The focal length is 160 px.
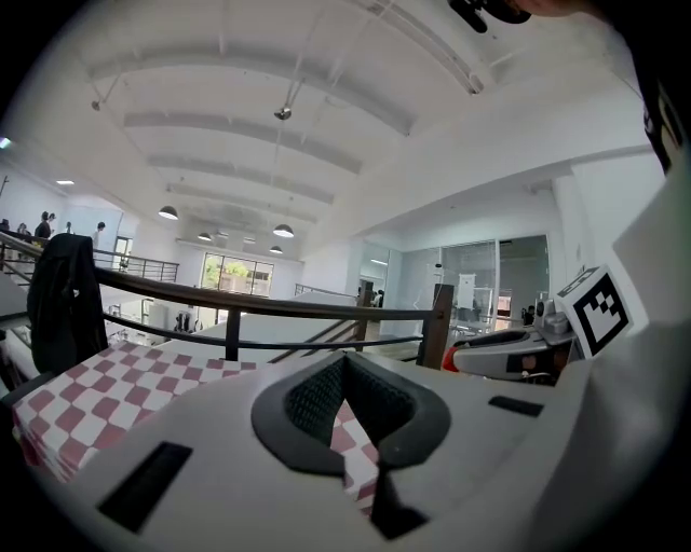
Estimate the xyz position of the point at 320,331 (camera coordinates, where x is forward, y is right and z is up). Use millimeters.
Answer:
(2241, -362, -823)

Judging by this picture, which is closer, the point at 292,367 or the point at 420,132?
the point at 292,367

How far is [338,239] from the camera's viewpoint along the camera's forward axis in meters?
3.784

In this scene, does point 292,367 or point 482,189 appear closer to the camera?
point 292,367

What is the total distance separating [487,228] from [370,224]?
2.261 metres

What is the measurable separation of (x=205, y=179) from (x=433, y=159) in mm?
5333

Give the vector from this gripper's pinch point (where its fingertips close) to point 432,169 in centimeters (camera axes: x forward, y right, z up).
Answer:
(148.8, 101.7, 128.9)

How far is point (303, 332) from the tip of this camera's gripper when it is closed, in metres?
2.238

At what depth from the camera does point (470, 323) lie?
2634 millimetres

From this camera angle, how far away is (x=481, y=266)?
2.626 metres

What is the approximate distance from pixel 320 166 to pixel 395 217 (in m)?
2.320

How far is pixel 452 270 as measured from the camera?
313.5 cm

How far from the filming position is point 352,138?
7.958ft

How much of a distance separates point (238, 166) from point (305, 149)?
1977 millimetres

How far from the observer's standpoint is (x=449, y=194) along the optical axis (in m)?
1.398

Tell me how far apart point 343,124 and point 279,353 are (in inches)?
144.41

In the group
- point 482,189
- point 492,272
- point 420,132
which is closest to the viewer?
point 482,189

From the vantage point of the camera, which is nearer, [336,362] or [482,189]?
[336,362]

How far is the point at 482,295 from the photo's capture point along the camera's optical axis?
2532 millimetres

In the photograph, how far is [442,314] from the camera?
136.2cm

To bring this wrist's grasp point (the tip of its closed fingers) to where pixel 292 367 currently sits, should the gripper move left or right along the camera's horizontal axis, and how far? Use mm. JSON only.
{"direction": "left", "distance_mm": 37}

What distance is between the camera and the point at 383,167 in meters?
2.509

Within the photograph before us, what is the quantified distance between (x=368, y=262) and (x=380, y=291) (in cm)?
85.6

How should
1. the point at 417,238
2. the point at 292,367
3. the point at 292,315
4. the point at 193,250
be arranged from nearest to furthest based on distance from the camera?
the point at 292,367
the point at 292,315
the point at 417,238
the point at 193,250

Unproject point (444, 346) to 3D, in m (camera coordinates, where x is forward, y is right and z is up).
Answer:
(1.373, 0.963, -0.709)

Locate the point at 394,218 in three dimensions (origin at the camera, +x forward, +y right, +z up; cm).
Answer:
(215.8, 68.5, 78.2)

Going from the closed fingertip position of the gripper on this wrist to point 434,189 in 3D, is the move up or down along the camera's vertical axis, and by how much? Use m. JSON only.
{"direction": "up", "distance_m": 1.004}
